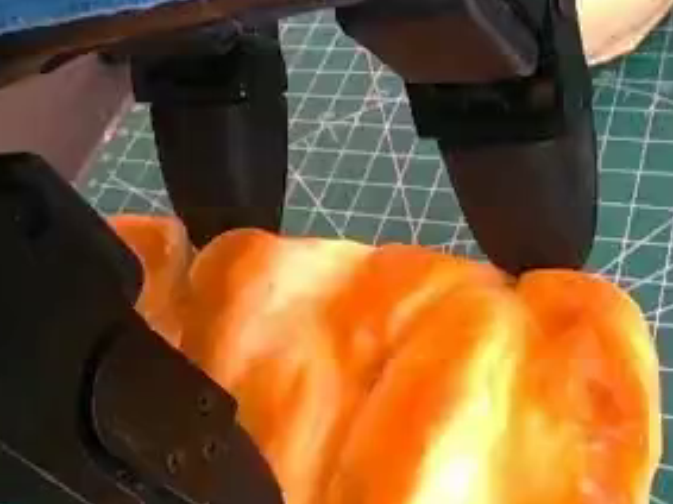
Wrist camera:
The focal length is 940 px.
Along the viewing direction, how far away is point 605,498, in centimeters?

12

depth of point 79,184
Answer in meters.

0.27

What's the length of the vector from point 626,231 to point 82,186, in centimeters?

15

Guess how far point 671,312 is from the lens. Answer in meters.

0.19

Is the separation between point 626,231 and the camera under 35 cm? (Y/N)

Y

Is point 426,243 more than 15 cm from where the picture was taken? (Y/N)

Y

